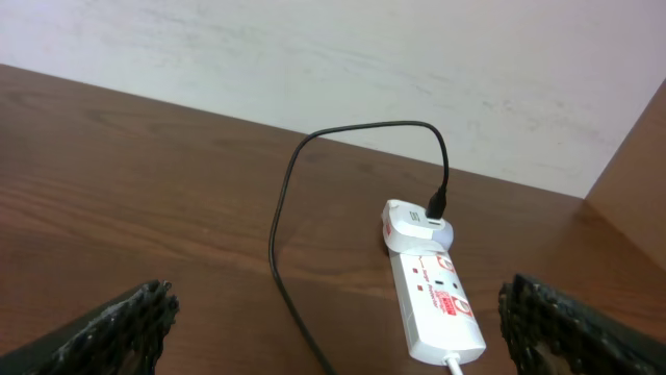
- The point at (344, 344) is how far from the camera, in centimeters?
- Close to 27.4cm.
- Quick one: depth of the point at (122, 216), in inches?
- Depth: 13.3in.
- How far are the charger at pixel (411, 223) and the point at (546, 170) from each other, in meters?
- That's roughly 0.477m.
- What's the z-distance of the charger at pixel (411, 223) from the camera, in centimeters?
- Looks like 34.6cm.
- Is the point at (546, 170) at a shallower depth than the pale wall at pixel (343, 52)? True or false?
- false
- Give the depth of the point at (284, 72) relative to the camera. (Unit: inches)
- About 22.3in from the camera.
